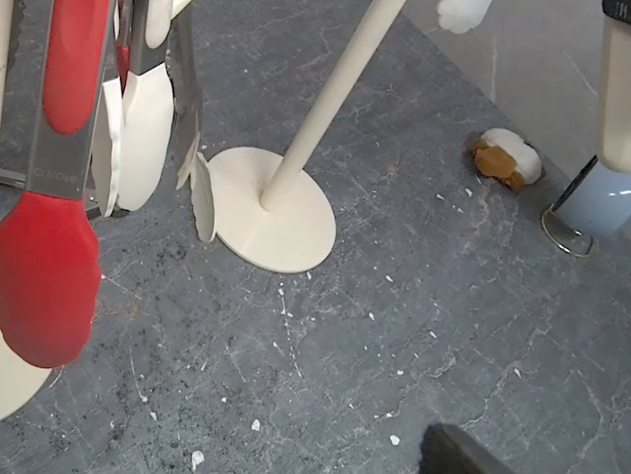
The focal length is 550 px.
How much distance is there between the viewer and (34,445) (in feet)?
1.090

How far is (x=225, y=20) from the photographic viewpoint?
2.296 ft

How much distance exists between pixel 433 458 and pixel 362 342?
404mm

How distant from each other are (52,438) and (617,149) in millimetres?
342

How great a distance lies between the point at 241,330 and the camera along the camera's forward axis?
0.454m

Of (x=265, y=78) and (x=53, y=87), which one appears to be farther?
(x=265, y=78)

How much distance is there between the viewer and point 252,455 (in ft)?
1.330

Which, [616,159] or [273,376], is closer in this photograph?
[616,159]

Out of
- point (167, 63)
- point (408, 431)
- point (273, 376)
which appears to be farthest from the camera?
point (408, 431)

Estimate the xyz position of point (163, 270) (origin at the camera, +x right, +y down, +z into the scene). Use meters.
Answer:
(-0.126, 0.026, 0.449)

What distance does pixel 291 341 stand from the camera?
473 millimetres

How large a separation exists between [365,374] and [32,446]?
0.871 ft

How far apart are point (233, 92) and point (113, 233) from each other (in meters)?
0.247

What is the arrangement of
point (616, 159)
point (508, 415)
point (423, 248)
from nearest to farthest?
point (616, 159) < point (508, 415) < point (423, 248)

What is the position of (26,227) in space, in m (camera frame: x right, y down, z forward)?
(-0.082, -0.001, 0.143)

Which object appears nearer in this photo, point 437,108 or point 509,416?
point 509,416

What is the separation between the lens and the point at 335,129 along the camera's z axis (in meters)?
0.663

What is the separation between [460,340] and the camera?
562 millimetres

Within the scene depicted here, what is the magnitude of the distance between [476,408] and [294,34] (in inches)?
18.46

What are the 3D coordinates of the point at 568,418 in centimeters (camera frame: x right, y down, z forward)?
(19.8, 13.7, 57.0)

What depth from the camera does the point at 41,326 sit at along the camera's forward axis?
17.0 cm

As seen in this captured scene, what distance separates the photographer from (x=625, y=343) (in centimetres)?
66.5

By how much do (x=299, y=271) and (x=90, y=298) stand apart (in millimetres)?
352
